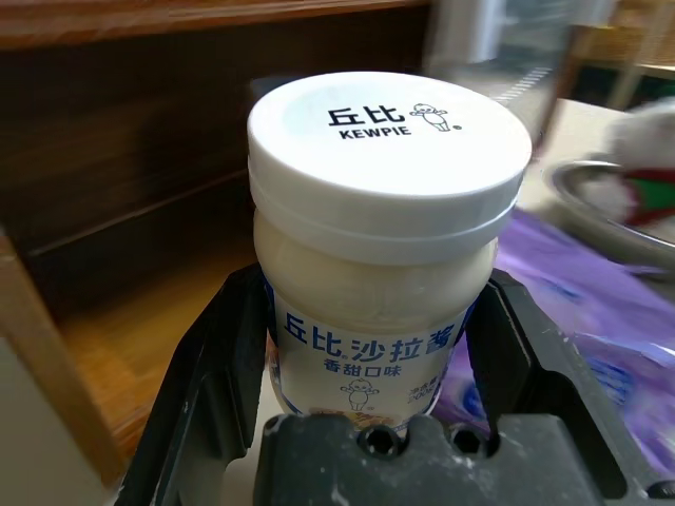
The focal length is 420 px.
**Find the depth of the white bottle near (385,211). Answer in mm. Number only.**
58

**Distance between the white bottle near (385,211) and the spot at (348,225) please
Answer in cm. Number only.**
0.6

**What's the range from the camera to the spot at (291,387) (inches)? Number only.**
4.0

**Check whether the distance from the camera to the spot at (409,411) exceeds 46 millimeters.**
yes

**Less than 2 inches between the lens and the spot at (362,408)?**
no

